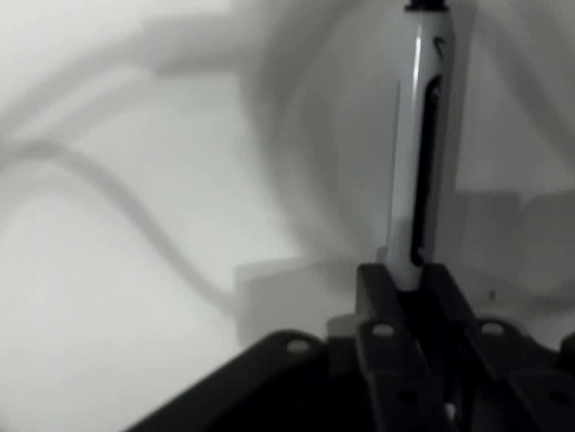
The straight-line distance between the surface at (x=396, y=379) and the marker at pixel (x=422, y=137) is 74mm.
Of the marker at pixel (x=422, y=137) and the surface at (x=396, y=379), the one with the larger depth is the marker at pixel (x=422, y=137).
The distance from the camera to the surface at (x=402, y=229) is 162mm.
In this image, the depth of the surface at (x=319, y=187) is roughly 170mm.
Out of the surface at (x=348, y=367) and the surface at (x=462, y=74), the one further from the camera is the surface at (x=462, y=74).
